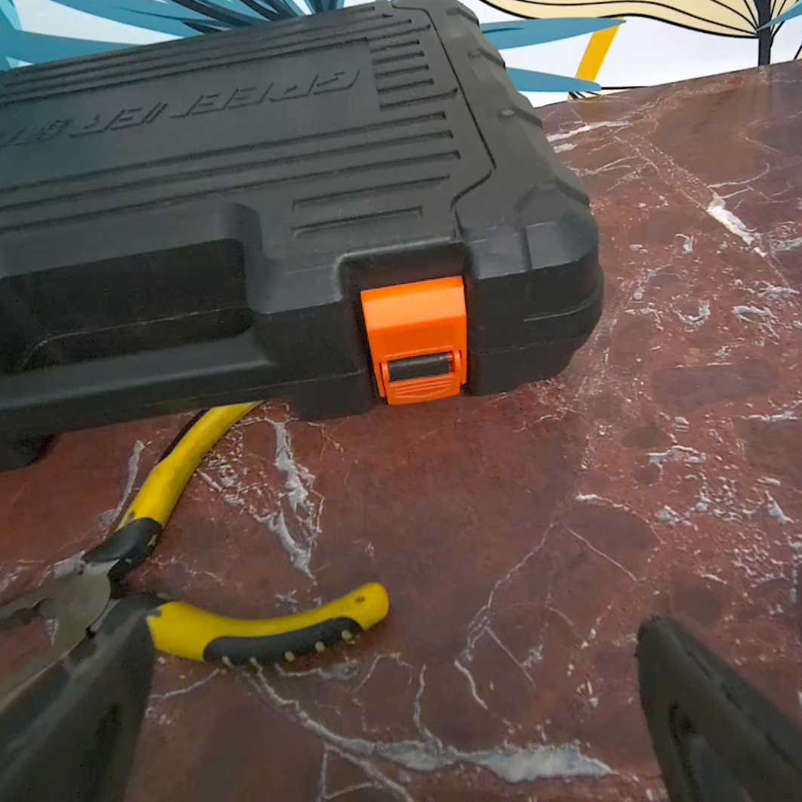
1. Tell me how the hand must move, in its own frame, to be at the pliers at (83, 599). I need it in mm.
108 left, then 65 down, then 60 forward
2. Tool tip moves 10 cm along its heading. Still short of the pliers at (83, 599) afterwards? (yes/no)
no
